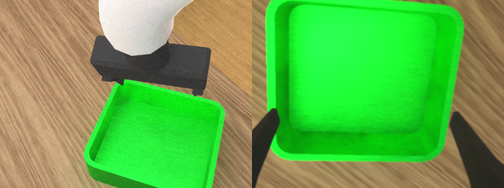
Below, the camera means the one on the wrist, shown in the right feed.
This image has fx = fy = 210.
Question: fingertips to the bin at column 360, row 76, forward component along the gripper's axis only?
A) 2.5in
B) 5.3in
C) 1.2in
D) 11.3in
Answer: B)

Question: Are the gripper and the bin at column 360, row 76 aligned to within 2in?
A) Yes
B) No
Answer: B)

